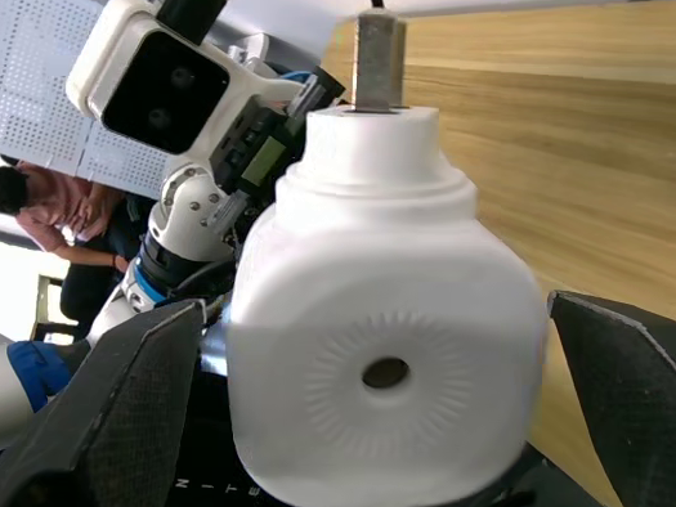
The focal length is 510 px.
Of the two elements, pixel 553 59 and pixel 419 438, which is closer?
pixel 419 438

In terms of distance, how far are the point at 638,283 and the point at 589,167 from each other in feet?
0.275

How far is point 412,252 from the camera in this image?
78 mm

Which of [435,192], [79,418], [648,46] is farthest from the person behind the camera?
[648,46]

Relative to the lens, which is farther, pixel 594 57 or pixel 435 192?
pixel 594 57

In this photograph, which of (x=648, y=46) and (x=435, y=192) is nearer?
(x=435, y=192)

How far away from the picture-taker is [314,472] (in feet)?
0.291

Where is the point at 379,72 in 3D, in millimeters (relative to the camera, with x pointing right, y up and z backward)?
(7, 30, -85)

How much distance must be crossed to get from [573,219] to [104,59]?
276 millimetres

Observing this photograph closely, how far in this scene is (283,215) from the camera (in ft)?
0.289

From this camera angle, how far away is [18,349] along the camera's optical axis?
33.1 centimetres

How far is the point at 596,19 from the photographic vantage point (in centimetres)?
34.9

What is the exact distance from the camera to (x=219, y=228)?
0.205 m

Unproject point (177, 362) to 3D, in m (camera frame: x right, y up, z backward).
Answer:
(-0.030, -0.020, -0.092)

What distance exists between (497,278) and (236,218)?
0.477 ft

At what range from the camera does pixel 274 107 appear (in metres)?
0.204

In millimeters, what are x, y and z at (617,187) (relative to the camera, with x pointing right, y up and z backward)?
(168, 40, -302)

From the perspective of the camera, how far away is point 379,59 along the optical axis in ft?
0.275

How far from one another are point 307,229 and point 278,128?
0.120 m

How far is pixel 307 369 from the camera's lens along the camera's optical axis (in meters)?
0.083

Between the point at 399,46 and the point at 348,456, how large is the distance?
0.235ft

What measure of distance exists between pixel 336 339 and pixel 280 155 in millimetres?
125

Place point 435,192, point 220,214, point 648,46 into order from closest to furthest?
point 435,192
point 220,214
point 648,46
